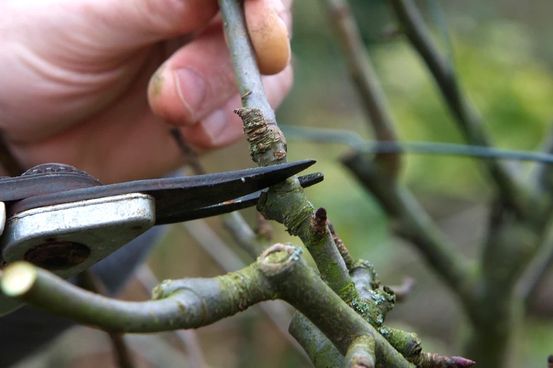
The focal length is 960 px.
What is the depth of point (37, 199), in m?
0.253
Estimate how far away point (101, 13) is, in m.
0.370
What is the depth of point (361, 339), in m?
0.221
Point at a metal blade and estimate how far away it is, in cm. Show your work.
Location: (180, 188)
Endpoints: (12, 206), (315, 161)
Span in pixels = sqrt((315 - 12)**2 + (206 - 161)**2) = 306 px
Physical span ~ 8.0 cm
Depth = focal length * physical span / span in pixels = 960 * 8.0 / 306 = 25.1 cm
